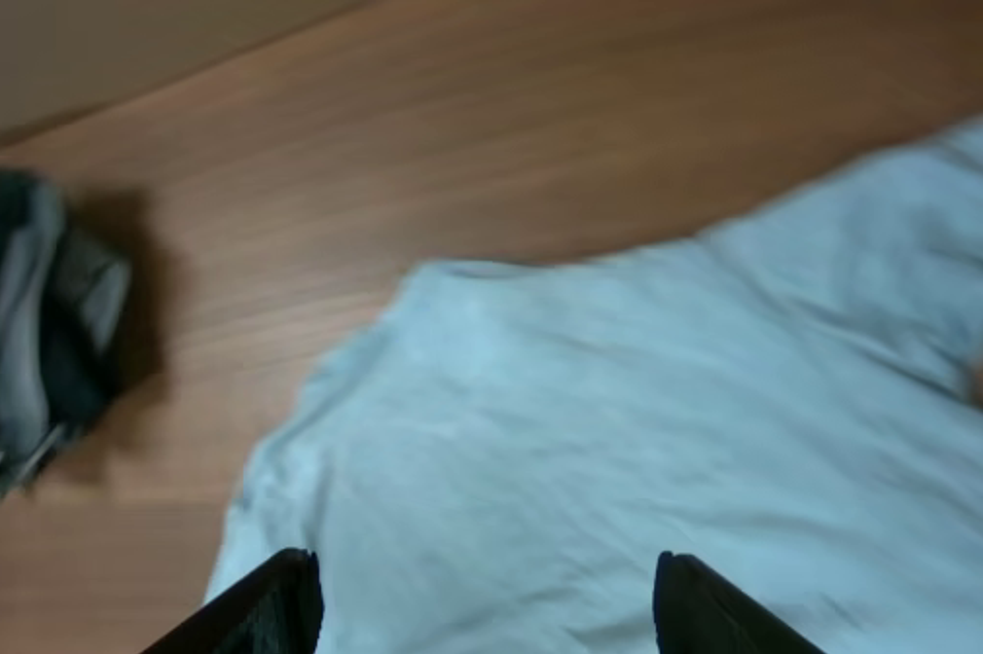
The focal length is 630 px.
### Would a gripper entering from the right border of the photo reach the cloth seen at (690, 396) sooner than one entering from the left border?
yes

### Pulling the cloth seen at (690, 396) toward the side edge of the photo it's closest to: left or right?
right

